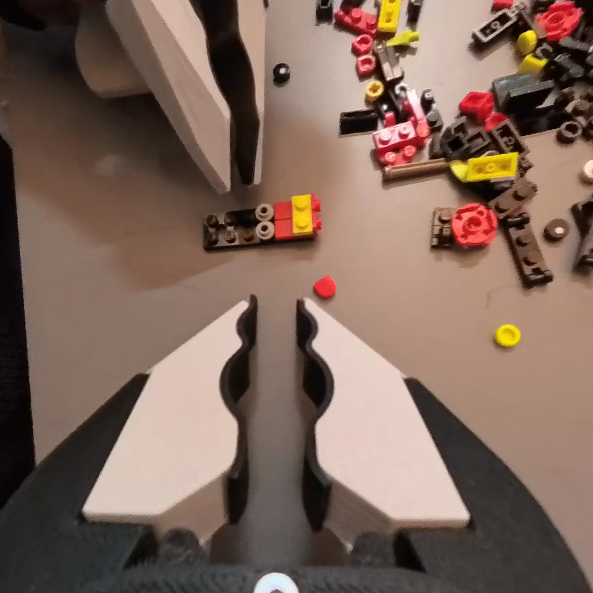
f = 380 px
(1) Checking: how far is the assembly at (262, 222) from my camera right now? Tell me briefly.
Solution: From the viewpoint of this photo, the assembly at (262, 222) is 165 mm away.
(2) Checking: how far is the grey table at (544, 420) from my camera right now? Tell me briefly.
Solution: From the viewpoint of this photo, the grey table at (544, 420) is 138 mm away.
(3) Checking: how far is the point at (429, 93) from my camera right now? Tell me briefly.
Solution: From the viewpoint of this photo, the point at (429, 93) is 170 mm away.
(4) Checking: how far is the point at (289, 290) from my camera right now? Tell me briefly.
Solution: From the viewpoint of this photo, the point at (289, 290) is 162 mm away.
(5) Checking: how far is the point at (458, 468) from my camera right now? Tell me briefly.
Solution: From the viewpoint of this photo, the point at (458, 468) is 70 mm away.
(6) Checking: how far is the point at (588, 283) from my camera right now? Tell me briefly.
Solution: From the viewpoint of this photo, the point at (588, 283) is 149 mm away.
